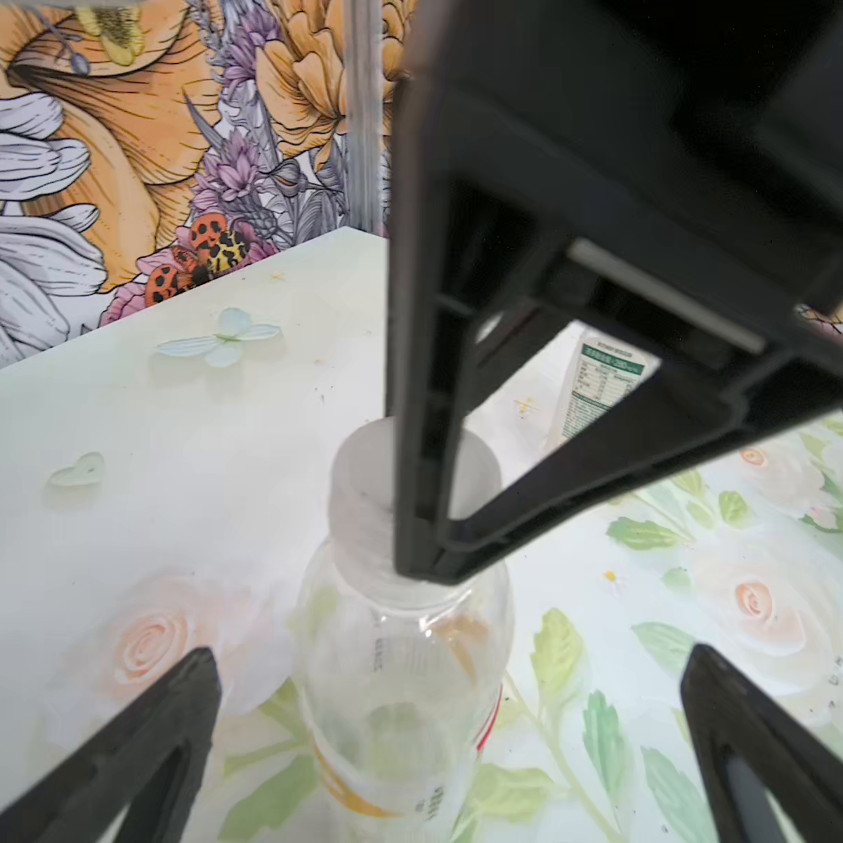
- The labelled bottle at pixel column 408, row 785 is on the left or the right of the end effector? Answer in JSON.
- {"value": "left"}
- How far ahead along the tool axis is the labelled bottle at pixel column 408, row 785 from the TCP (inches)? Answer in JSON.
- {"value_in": 0.4}
